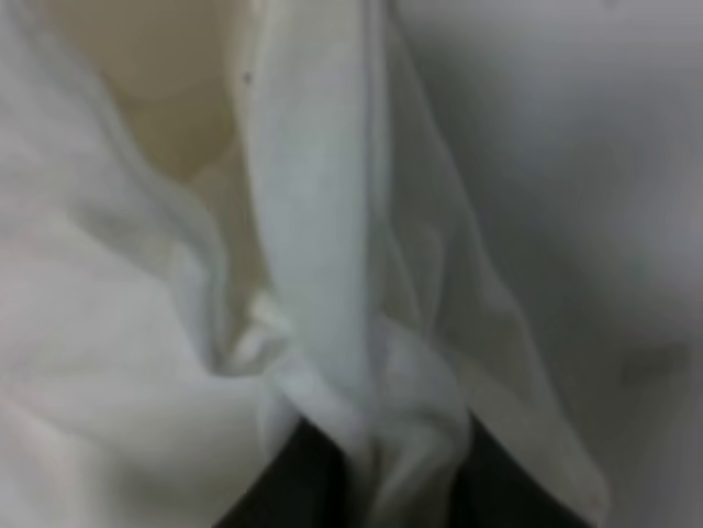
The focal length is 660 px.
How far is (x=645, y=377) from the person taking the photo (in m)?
0.263

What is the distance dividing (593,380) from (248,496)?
20.3cm

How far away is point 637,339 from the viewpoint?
0.259 meters

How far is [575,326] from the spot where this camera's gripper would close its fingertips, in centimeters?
15.2

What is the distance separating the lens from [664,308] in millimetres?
259

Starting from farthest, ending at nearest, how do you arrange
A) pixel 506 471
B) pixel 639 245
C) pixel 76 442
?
pixel 639 245 > pixel 76 442 > pixel 506 471

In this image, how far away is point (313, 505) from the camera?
8.3 cm

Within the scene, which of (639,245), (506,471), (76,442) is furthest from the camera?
(639,245)

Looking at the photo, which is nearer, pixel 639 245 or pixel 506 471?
pixel 506 471

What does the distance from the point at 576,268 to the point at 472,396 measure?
0.068 m

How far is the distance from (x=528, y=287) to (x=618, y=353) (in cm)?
4.7

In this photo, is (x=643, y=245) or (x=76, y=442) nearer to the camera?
(x=76, y=442)

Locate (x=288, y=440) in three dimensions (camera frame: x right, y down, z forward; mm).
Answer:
(-10, 26, 100)

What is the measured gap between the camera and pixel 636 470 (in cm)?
26.7

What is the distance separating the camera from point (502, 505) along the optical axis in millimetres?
82

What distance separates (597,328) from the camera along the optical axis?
0.256 m

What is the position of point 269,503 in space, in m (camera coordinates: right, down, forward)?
(-0.011, 0.029, 0.084)

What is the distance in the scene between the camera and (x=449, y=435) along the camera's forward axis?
0.100 meters

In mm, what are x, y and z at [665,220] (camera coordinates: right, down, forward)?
(115, -18, 252)

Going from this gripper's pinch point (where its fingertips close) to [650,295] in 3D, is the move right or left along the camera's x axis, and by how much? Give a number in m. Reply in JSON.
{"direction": "right", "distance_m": 0.109}

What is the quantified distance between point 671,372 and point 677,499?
0.176 feet

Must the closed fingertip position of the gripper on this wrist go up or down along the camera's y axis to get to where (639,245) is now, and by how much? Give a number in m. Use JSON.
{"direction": "up", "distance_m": 0.039}

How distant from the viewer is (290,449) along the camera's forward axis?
3.80 inches

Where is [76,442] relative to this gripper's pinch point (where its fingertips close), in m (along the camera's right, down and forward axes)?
(-0.080, 0.018, 0.060)

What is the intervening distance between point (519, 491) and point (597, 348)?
0.186m

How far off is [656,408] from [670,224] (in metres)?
0.073
